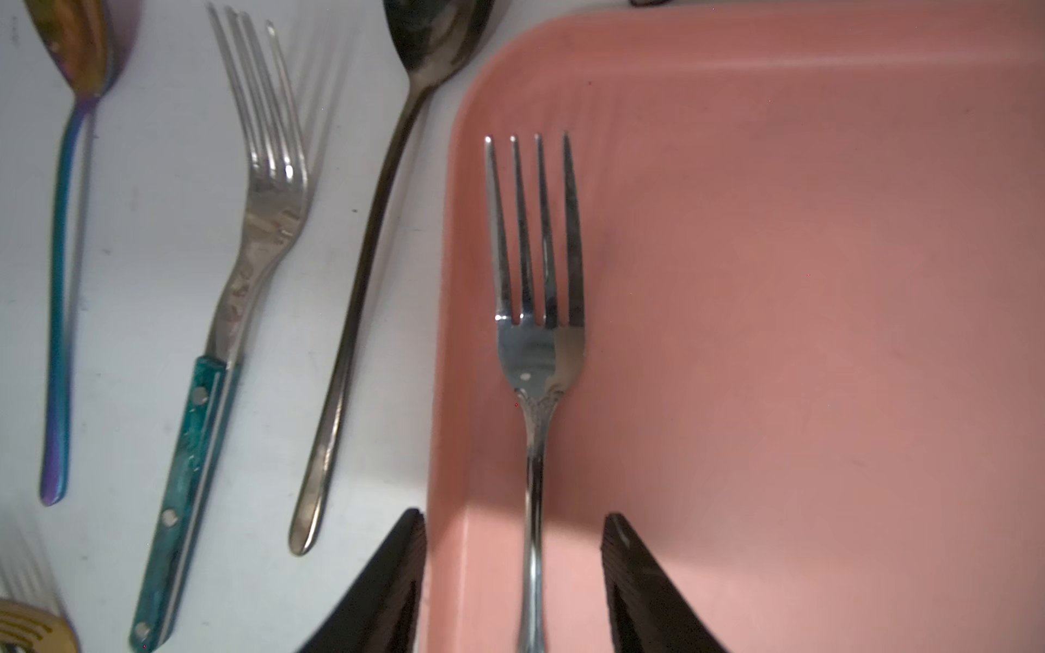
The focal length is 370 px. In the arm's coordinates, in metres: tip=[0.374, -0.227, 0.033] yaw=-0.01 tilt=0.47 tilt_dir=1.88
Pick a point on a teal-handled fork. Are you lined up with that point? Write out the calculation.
Teal-handled fork: pixel (277, 178)
Where the gripper would land: (526, 491)
Gap right in the picture ≈ -0.090 m
Gap up in the picture ≈ 0.097 m
Picture right, in the arm's axes = (cos(yaw), sin(yaw)) = (cos(-0.01), sin(-0.01)) = (1.000, -0.010)
Picture up, in the arm's axes = (-sin(yaw), cos(yaw)) = (0.010, 1.000)
Move = gap right × picture right + gap up × picture up = -0.090 × (1.000, -0.010) + 0.097 × (0.010, 1.000) = (-0.089, 0.098) m
Target = tip + move = (0.374, -0.227) + (-0.089, 0.098) = (0.285, -0.129) m
Length of the move = √((-0.089)² + 0.098²) = 0.132 m
Lined up (within 0.02 m)? 0.132 ≥ 0.02, so no
